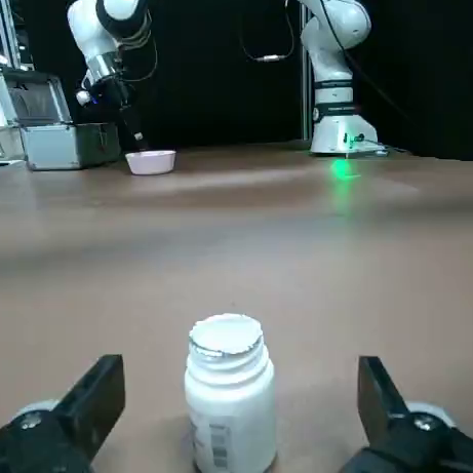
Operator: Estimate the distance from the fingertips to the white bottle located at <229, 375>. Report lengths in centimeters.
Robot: About 1.9 cm.
